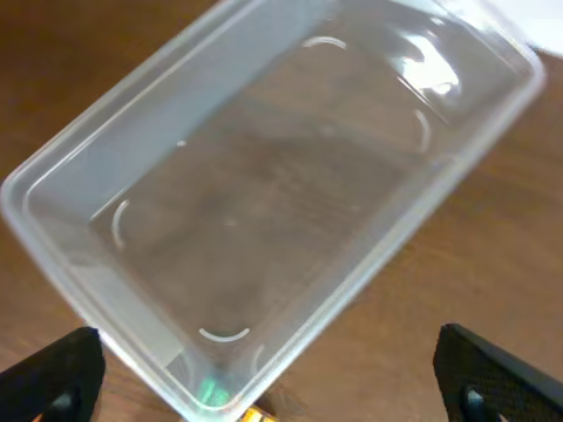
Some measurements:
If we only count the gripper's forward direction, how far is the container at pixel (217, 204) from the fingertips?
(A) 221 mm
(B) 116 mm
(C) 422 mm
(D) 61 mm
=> A
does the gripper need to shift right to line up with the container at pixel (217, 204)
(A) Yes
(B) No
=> B
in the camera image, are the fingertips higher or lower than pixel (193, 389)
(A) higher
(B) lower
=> A
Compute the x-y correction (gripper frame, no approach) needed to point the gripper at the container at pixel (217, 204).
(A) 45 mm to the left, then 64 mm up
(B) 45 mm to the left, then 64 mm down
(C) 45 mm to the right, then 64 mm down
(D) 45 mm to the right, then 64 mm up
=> B
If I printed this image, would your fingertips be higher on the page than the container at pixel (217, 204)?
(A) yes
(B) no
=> B
